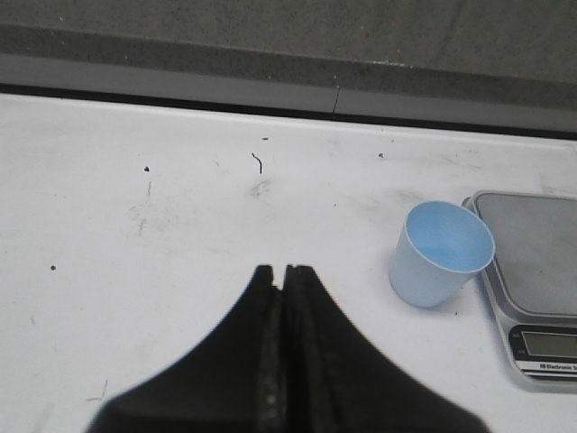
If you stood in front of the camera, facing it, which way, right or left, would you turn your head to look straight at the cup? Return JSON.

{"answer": "left"}

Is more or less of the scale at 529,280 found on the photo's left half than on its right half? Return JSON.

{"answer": "less"}

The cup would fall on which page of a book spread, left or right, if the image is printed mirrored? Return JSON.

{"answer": "left"}

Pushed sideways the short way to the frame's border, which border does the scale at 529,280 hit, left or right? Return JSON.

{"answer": "right"}

